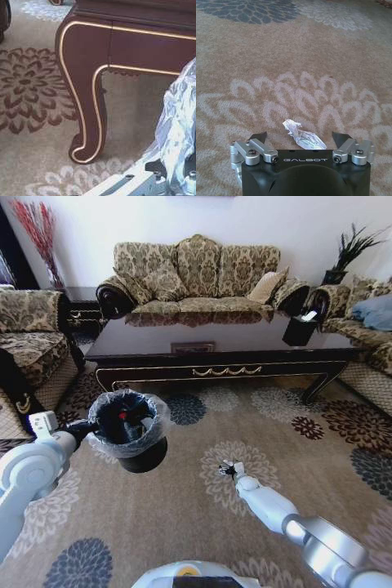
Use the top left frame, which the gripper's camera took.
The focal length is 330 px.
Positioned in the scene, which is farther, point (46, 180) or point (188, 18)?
point (46, 180)

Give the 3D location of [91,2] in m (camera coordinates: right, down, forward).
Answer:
(-0.013, -0.190, 0.654)

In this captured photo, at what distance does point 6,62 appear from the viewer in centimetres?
134.0

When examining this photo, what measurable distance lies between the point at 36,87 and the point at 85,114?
43.8cm

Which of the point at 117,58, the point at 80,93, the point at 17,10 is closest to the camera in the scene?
the point at 117,58

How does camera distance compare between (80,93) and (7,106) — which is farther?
(7,106)

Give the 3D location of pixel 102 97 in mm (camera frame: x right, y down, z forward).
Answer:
(13, -1, 813)

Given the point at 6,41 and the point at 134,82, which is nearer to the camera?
the point at 134,82

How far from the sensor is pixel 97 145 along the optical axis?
86.3 cm

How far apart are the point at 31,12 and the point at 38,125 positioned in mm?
955

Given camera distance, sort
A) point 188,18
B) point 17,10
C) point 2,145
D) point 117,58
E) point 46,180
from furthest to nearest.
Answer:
point 17,10 → point 2,145 → point 46,180 → point 117,58 → point 188,18

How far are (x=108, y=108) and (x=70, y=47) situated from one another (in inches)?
17.10

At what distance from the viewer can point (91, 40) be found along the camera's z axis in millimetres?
704

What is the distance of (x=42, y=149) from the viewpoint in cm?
94.6

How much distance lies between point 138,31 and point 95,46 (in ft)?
0.324

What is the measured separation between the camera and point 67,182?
0.848 meters

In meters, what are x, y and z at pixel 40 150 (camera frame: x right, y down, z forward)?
(-0.154, 0.144, 0.939)

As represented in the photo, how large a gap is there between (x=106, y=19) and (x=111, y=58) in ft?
0.289

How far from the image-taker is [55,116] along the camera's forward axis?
1.072 metres

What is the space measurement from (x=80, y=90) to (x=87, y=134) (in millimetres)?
131

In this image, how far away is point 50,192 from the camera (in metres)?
0.819

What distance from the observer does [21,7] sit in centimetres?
187.6

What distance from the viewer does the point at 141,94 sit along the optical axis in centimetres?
120.6
